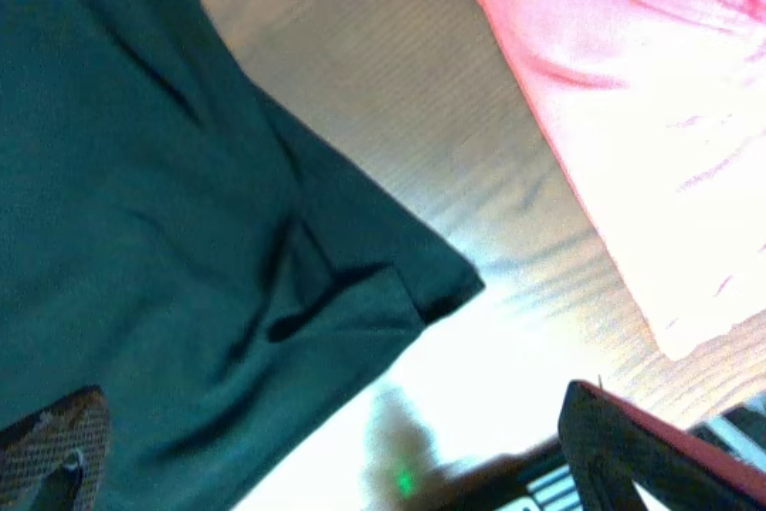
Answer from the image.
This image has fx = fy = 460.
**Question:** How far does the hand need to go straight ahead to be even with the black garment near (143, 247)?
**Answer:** Approximately 19.3 centimeters

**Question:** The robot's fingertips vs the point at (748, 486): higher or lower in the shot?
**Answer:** Higher

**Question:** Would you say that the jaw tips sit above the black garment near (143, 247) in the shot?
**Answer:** No

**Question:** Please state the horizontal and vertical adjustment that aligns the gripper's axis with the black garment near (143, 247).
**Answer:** 11.9 centimeters left; 4.6 centimeters down

